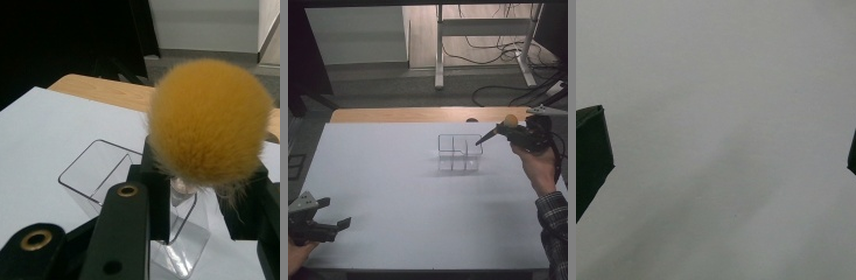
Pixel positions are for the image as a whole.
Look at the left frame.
Between pixel (134,261) and pixel (243,215), what's closest to the camera? Tell me briefly.
Of pixel (134,261) and pixel (243,215), the one in front from the camera's view is pixel (134,261).

Pixel (246,223) further away than pixel (278,29)?
No

I need the actual distance from pixel (175,28) to pixel (278,29), not the on-screen one. Answer in cm. Tell me briefly.
The segment joining pixel (175,28) and pixel (278,29) has a length of 86.1 cm.

Is the distance from the camera to pixel (90,54) smaller than the distance from the camera to pixel (175,28)?
Yes

